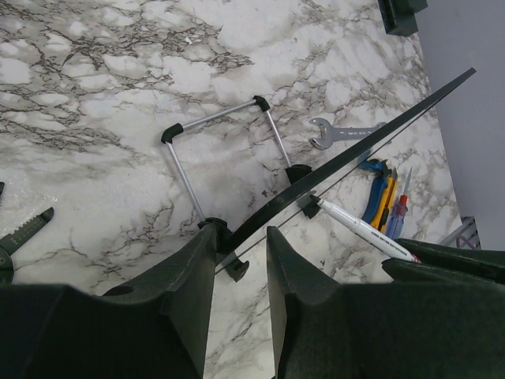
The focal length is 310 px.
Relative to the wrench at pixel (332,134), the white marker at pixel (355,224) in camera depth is closer.
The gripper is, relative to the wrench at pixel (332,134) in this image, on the left.
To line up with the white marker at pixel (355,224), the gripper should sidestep right.
